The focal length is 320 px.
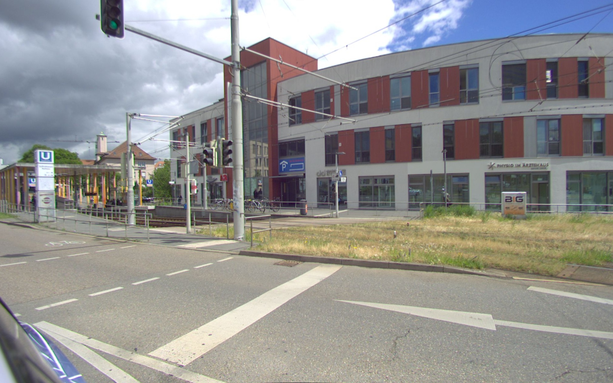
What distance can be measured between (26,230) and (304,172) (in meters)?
20.0

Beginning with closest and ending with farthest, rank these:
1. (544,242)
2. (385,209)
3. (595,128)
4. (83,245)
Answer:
(544,242), (83,245), (385,209), (595,128)

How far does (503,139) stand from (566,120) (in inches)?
170

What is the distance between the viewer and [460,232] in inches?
468

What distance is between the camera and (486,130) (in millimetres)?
23368

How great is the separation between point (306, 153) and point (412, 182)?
983cm

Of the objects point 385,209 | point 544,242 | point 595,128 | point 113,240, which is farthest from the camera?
point 595,128

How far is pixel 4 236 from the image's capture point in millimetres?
13106

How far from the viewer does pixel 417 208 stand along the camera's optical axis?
24979mm

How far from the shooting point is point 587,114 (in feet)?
73.4

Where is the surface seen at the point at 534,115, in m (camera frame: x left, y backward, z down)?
(-16.65, -22.76, -5.20)

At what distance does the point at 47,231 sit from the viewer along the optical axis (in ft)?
48.8

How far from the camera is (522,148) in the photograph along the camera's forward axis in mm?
22905

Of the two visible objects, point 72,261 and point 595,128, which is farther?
point 595,128

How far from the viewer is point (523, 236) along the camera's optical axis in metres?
10.5

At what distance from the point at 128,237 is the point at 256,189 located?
68.9 ft

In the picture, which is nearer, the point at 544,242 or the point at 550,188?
the point at 544,242

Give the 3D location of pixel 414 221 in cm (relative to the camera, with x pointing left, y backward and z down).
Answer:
(-591, -1671, 157)

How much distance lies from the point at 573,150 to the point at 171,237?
2670 centimetres

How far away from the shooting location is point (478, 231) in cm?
1209

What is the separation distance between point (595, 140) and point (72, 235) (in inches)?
1267

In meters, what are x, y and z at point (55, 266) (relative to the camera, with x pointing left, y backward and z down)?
(5.48, -7.10, 1.64)

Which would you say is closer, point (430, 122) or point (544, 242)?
point (544, 242)
